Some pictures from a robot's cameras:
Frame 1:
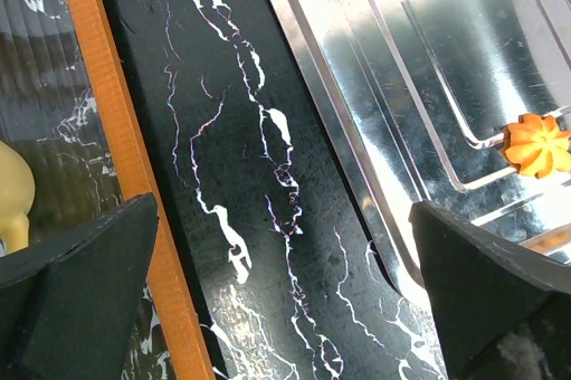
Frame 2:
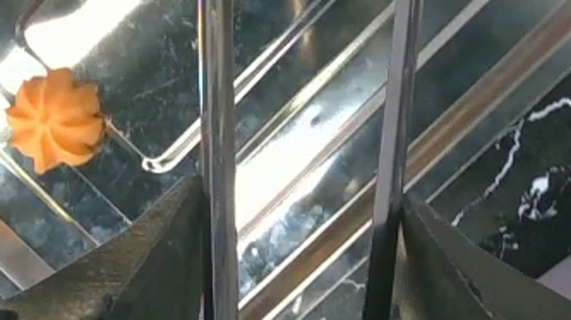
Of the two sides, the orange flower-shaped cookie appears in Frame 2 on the left.
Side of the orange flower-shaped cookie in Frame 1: right.
